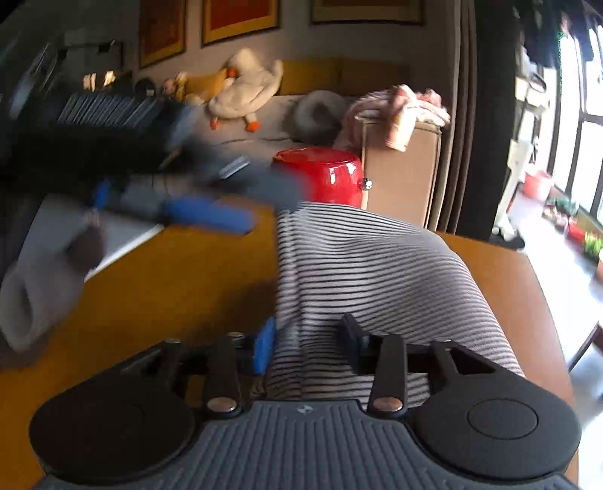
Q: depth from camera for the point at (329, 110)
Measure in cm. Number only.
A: 127.9
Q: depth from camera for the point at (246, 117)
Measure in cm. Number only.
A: 154.3
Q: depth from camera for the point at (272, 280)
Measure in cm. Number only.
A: 28.8
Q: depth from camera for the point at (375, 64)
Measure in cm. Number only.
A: 129.6
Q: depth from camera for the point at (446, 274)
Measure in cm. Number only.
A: 15.6
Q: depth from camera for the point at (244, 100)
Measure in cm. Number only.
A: 147.3
